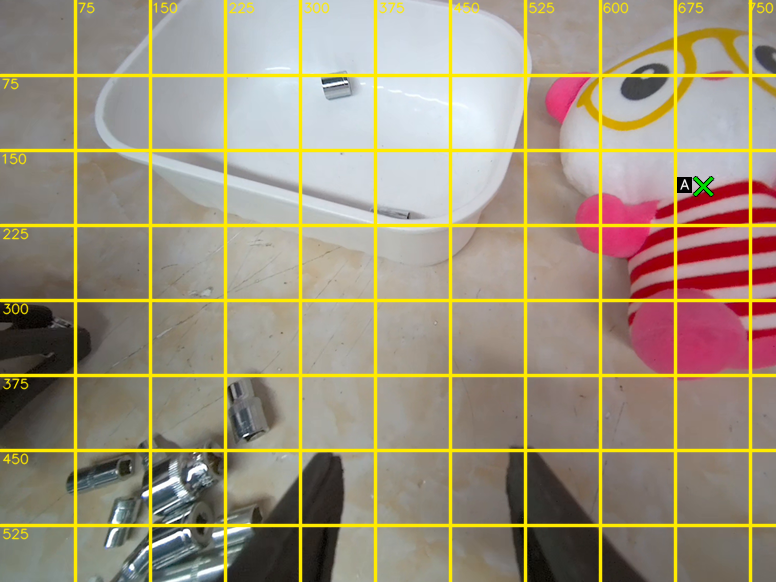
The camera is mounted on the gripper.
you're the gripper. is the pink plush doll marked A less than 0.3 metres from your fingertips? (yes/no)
yes
